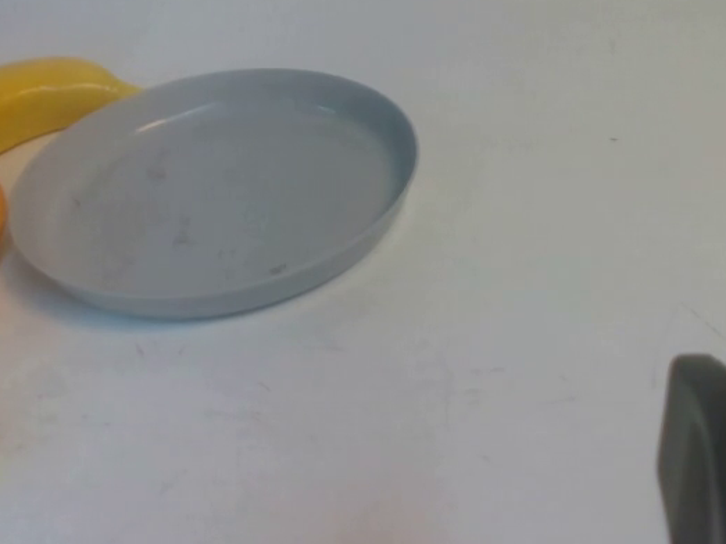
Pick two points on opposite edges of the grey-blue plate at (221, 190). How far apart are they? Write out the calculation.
True size: about 19.1 cm
Edge pixels: (8, 233), (416, 158)
Size in the image = sqrt((416 - 8)^2 + (233 - 158)^2) = 415 px
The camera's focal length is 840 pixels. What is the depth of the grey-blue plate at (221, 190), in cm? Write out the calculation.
Depth = focal length * true size / size in the image = 840 * 19.1 / 415 = 38.7 cm
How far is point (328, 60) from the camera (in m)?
0.537
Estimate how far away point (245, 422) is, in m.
0.307
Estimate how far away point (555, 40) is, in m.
0.541
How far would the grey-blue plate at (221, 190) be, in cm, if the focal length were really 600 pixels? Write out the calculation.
Depth = focal length * true size / size in the image = 600 * 19.1 / 415 = 27.6 cm
